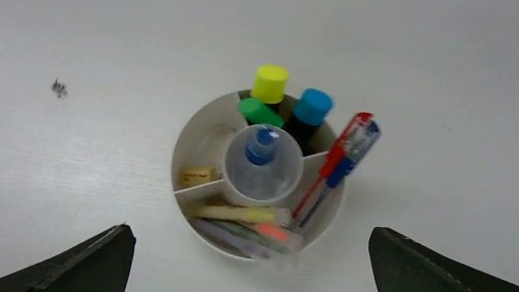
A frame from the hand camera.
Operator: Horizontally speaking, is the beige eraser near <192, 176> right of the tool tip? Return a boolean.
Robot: False
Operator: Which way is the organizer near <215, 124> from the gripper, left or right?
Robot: Easy: left.
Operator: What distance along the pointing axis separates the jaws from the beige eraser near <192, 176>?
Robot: 14.5 centimeters forward.
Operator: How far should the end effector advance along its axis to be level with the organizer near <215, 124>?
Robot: The organizer near <215, 124>: 18.5 centimeters.
